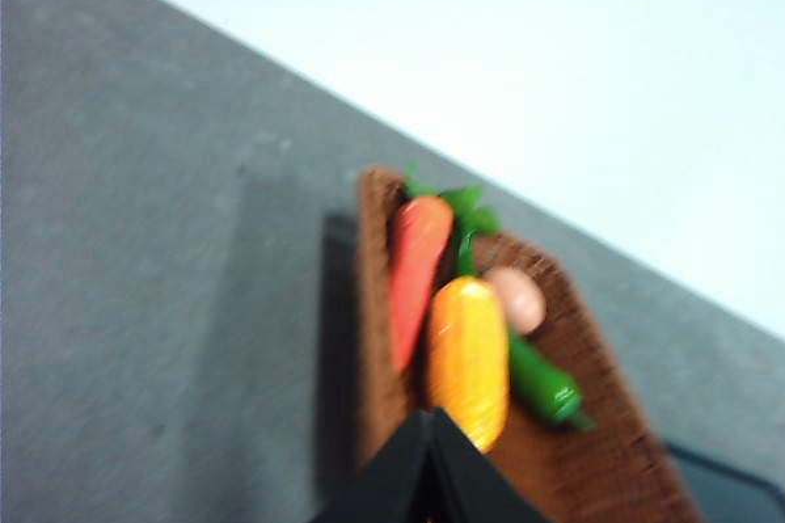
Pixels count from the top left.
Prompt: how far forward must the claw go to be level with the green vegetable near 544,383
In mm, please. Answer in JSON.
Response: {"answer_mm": 232}

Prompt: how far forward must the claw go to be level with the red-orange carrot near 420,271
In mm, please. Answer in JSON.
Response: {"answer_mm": 259}

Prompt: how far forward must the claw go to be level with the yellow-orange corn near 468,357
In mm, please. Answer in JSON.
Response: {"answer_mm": 191}

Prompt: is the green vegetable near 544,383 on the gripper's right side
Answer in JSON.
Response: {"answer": true}

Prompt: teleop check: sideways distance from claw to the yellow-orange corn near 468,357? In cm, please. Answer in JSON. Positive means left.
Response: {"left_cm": -2.1}

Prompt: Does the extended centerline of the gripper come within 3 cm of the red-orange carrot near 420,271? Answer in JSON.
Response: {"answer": false}

